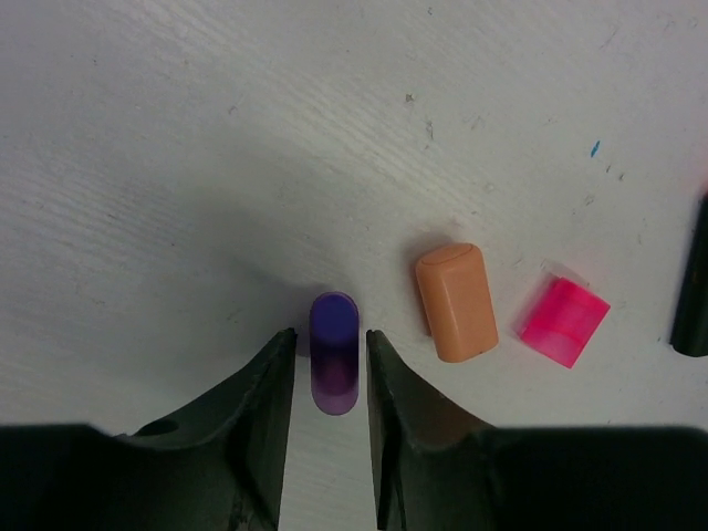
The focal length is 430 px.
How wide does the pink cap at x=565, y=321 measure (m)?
About 0.024 m
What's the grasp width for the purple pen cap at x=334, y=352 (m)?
About 0.015 m
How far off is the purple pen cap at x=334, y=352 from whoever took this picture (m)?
About 0.133 m
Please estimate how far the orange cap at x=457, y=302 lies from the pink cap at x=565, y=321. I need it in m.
About 0.052 m
